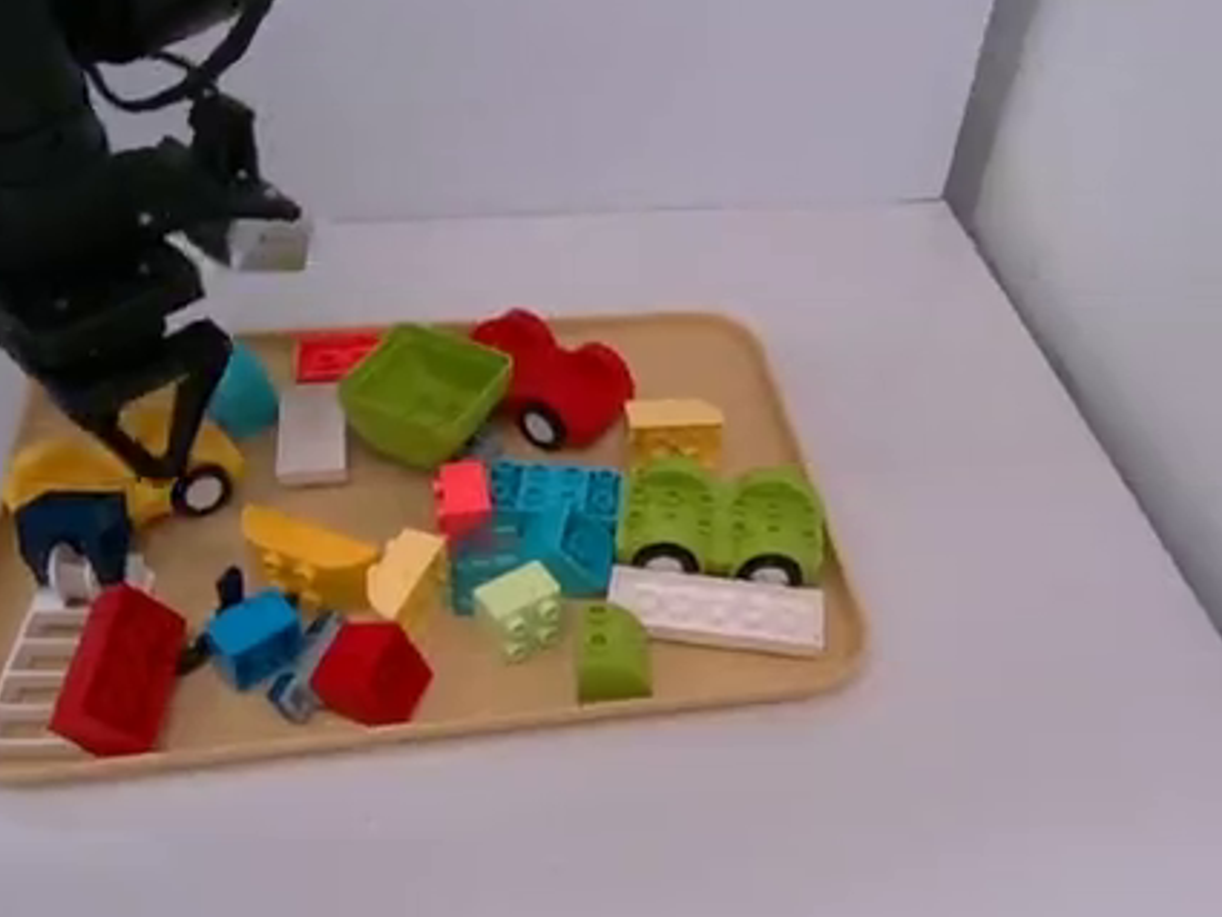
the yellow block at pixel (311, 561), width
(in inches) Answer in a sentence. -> Side to side, the width of the yellow block at pixel (311, 561) is about 1.1 in.
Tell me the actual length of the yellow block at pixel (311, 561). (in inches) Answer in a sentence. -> At full length, the yellow block at pixel (311, 561) measures close to 2.0 in.
